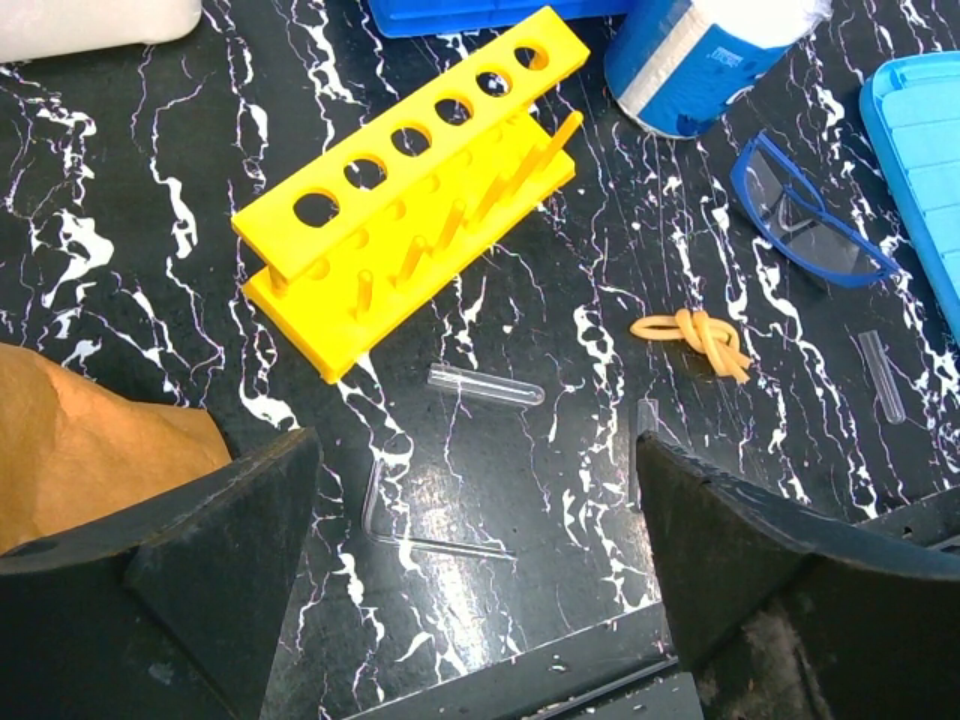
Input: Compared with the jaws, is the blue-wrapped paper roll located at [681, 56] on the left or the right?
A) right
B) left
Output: A
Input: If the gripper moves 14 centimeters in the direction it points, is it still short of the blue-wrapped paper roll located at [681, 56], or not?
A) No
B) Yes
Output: B
